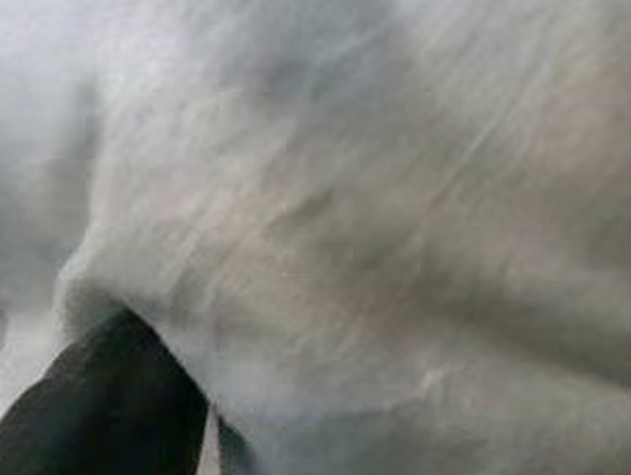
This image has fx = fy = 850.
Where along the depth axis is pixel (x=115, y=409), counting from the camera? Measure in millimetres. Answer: 70 millimetres.
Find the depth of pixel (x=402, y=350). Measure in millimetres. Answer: 73 millimetres.
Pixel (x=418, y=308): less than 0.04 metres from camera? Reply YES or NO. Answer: NO.
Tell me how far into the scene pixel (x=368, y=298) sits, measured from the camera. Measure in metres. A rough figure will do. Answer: 0.07 metres.
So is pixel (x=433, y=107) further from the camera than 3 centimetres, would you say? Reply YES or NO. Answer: YES.
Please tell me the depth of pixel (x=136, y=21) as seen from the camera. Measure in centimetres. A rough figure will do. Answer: 7 centimetres.
